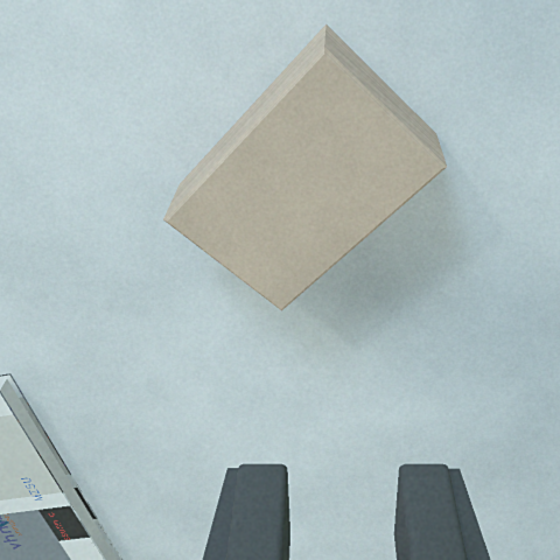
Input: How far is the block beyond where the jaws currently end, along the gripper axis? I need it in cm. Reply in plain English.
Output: The forward offset of the block from the gripper's fingertips along the gripper's axis is 10.2 centimetres.
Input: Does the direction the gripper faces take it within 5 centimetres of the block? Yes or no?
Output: Yes.
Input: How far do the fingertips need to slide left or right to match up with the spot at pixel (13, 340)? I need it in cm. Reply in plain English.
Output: Lining my fingers up with the spot at pixel (13, 340) takes a sideways move of 12.6 centimetres left.
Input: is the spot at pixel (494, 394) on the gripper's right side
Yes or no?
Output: Yes.
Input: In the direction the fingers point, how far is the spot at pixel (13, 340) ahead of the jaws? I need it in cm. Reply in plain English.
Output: Moving straight along its axis, the tool tip reaches the level of the spot at pixel (13, 340) after 13.4 centimetres.
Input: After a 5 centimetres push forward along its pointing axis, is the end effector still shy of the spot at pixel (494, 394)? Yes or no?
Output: Yes.
